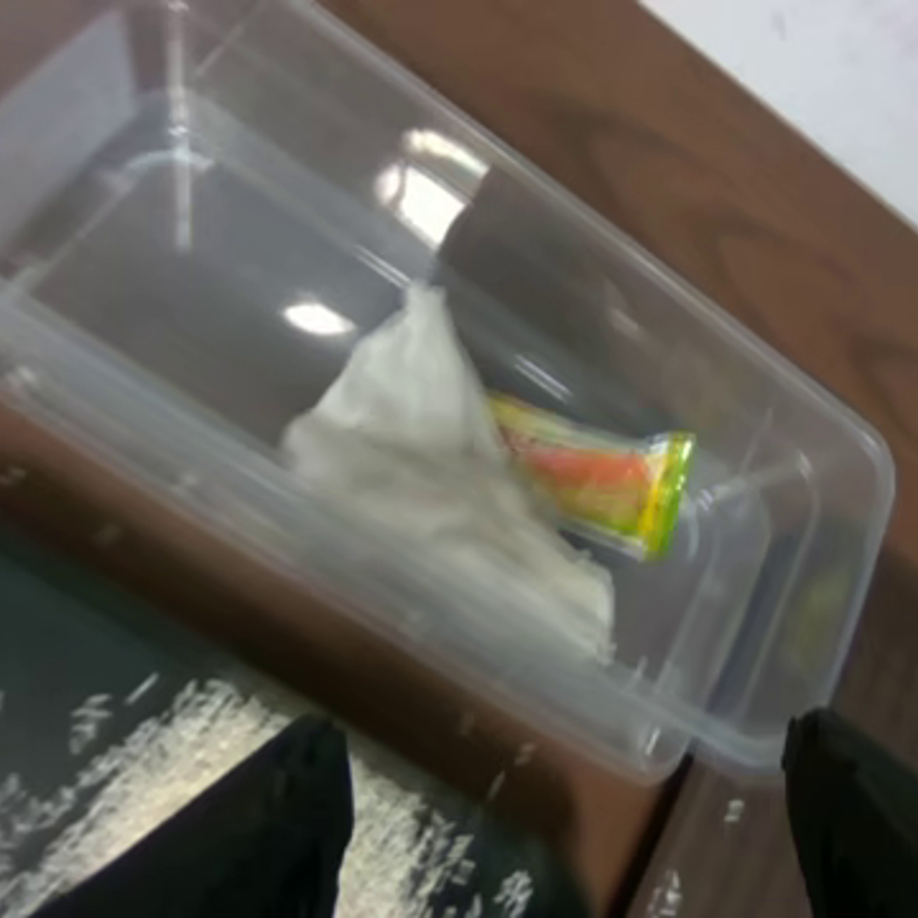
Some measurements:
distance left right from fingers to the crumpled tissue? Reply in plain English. 0.047 meters to the left.
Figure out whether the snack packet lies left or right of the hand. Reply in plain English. Confirmed: right.
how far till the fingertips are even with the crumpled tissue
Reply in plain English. 0.191 meters along the approach axis.
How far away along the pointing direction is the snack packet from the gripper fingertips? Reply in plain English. 0.234 meters.
